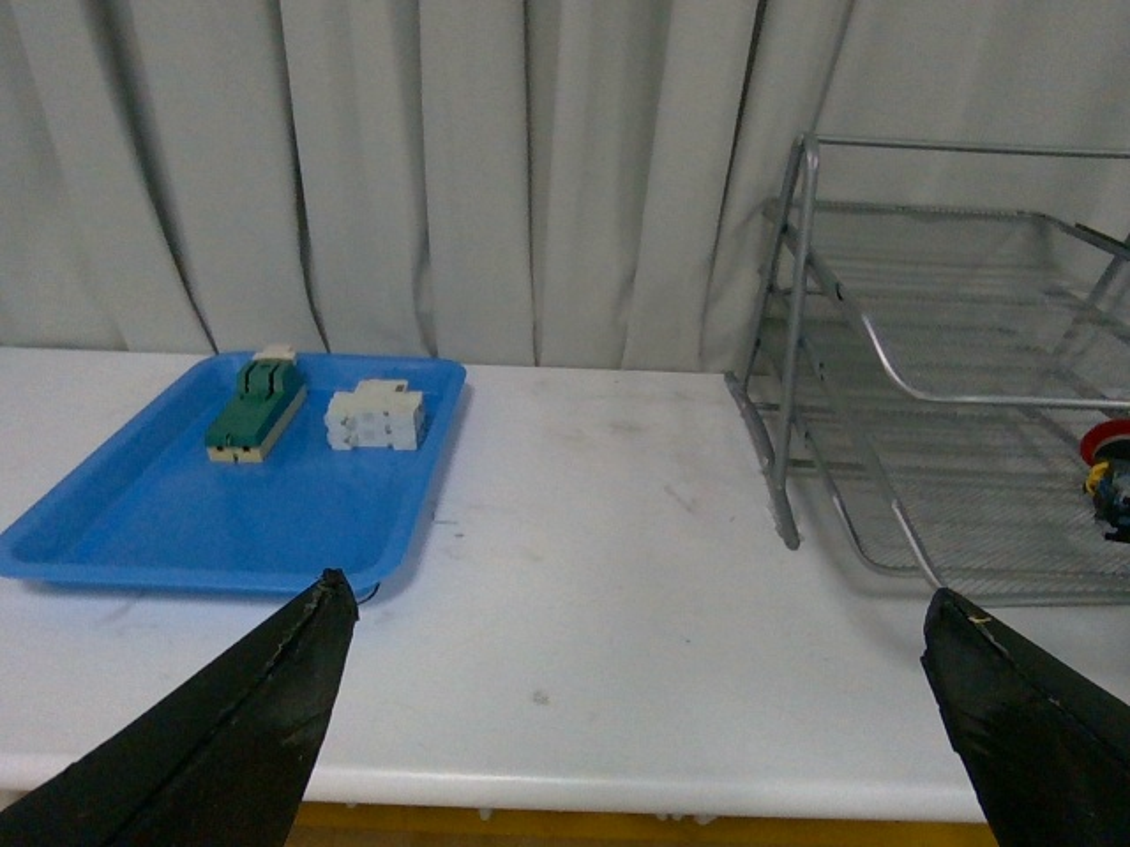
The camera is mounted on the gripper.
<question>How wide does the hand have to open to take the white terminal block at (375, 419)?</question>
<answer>about 8.1 cm</answer>
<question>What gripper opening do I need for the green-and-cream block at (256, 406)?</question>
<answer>about 5.4 cm</answer>
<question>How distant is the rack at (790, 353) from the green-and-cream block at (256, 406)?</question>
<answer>about 44.2 cm</answer>
